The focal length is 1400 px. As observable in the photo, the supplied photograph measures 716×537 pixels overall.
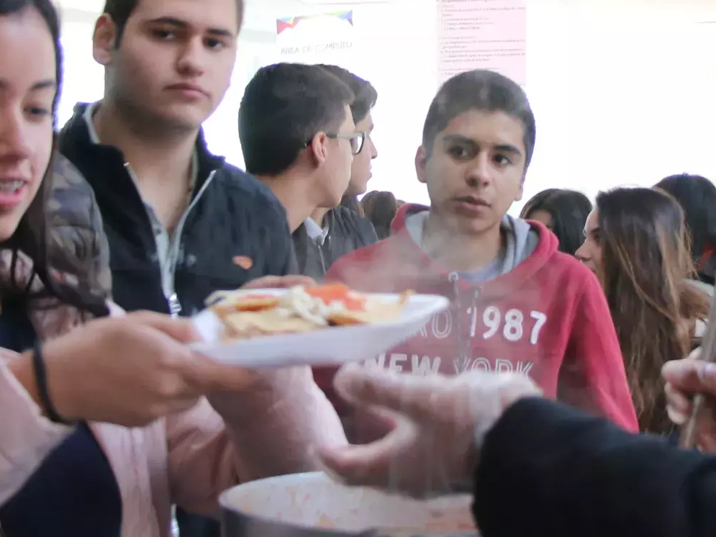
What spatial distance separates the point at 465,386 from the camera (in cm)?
109

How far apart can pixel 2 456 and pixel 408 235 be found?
227 centimetres

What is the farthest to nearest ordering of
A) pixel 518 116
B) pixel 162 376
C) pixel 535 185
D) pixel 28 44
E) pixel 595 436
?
pixel 535 185, pixel 518 116, pixel 28 44, pixel 162 376, pixel 595 436

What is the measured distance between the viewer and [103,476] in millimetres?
1531

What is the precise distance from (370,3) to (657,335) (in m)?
1.94

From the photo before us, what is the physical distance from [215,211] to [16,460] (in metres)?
1.52

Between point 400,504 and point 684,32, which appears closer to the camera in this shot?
point 400,504

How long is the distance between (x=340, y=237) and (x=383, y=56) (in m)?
0.80

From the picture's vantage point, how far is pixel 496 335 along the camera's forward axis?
3.13m

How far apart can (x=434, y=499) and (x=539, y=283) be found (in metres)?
1.70

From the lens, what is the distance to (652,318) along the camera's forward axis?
370 cm

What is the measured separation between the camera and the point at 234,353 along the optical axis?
118 cm

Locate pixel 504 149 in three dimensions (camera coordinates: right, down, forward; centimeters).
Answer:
(34, -27, 320)

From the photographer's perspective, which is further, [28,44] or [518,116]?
[518,116]

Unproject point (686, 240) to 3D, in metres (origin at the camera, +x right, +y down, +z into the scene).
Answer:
(0.93, -0.08, 3.92)

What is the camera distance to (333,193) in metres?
3.52

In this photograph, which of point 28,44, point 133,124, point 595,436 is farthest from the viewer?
point 133,124

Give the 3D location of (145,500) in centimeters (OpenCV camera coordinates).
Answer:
(-23, 25, 158)

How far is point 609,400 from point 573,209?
250 centimetres

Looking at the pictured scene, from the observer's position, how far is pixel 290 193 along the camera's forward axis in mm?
3455

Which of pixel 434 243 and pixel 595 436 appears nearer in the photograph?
pixel 595 436

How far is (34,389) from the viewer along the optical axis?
3.91ft

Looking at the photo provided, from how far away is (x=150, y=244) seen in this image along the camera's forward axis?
8.41 feet
